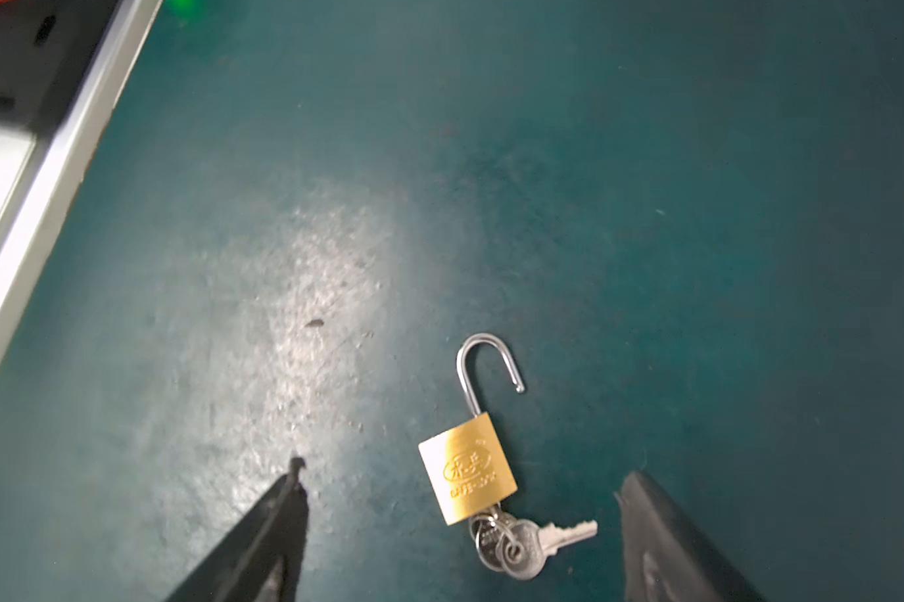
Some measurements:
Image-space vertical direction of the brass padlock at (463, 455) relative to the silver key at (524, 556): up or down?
Up.
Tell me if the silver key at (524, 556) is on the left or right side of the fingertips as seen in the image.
Right.
